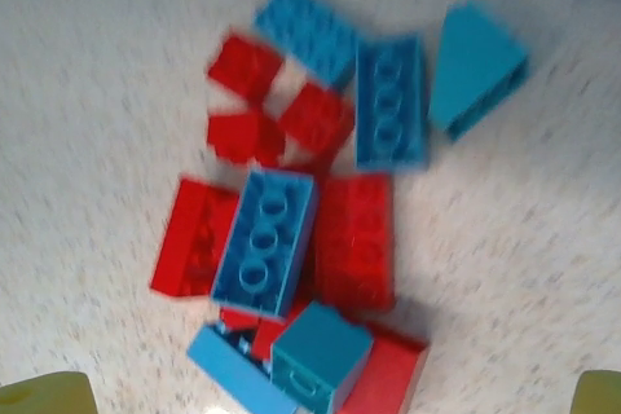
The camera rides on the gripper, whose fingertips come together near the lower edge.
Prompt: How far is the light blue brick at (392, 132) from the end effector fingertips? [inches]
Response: Approximately 7 in

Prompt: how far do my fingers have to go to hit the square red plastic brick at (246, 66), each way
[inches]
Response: Left by 2 in, up by 1 in and forward by 8 in

